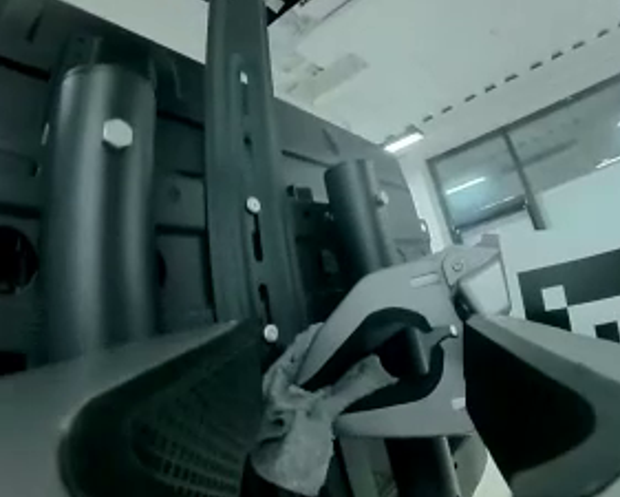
I'd like the distance from the camera to the surface at (329, 266). Measure in millimetres.
303 millimeters
So how far away from us is the surface at (166, 115) in this picture, in millimetres?
316 millimeters
Does the camera see the surface at (215, 294) from a shorter distance than the surface at (351, 111)?
yes
please estimate depth for the surface at (435, 301)
Measure in millimetres.
169 millimeters
What's the distance to the surface at (334, 356) from the camera position, in millimetres?
196 millimeters
